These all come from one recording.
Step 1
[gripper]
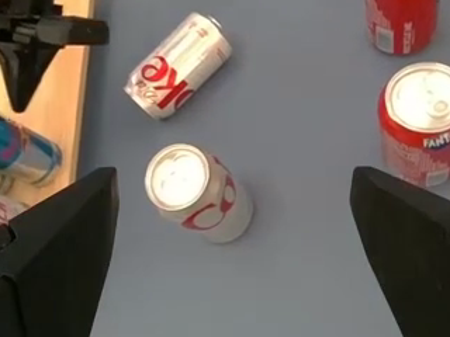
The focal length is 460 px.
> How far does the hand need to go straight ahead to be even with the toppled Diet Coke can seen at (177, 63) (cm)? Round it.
37 centimeters along the approach axis.
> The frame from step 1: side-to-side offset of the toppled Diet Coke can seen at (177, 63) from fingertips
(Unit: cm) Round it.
3 centimeters left or so.
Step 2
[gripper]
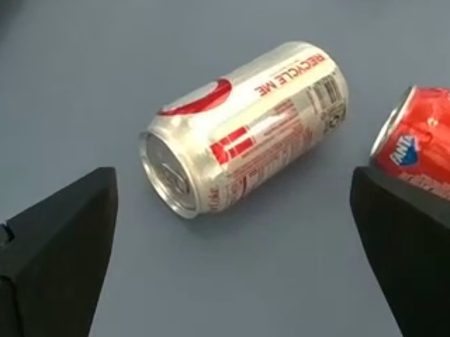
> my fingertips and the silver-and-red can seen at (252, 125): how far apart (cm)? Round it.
About 13 centimeters.
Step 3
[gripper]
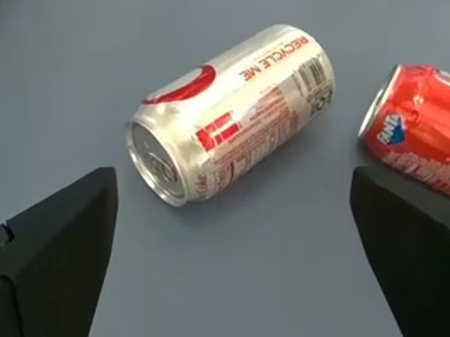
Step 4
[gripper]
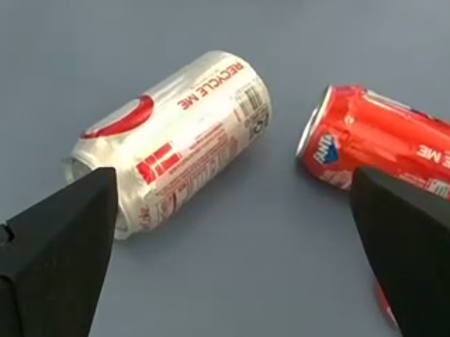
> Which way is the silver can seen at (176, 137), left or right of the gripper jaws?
Left, no doubt.
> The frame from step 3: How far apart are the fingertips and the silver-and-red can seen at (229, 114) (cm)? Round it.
About 12 centimeters from the silver-and-red can seen at (229, 114).
